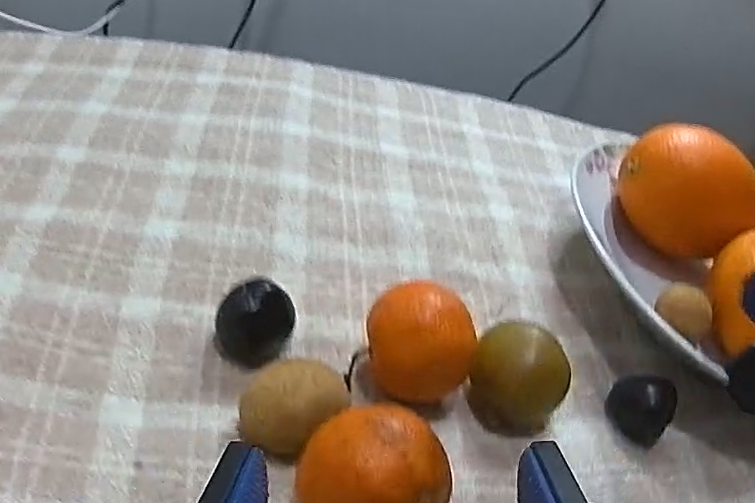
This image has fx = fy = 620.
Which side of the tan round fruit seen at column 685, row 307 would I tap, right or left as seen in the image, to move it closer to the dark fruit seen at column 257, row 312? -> right
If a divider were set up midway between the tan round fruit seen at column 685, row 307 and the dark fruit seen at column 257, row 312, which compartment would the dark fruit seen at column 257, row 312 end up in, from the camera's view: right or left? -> left
